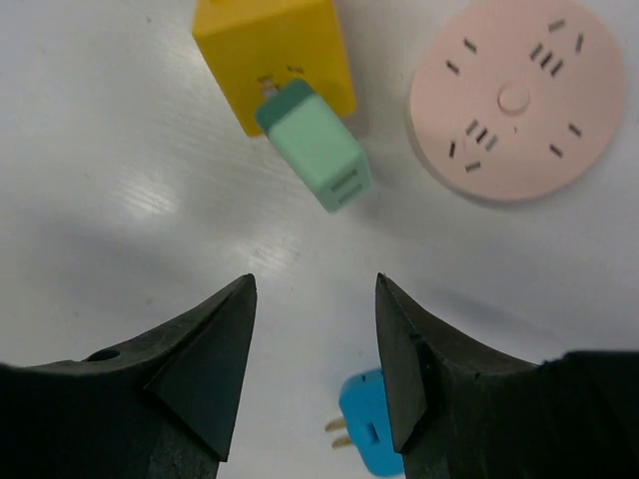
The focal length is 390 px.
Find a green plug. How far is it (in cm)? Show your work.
Position in the image: (318, 149)
Edge pixels: (276, 94), (356, 195)
Size in pixels = √((356 - 276)² + (195 - 94)²) = 129 px
Actual size ≈ 5.3 cm
Depth = focal length · actual size / size in pixels = 390 · 5.3 / 129 = 16.0 cm
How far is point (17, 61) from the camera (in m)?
0.253
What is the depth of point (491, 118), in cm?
19.3
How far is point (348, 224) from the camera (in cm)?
24.0
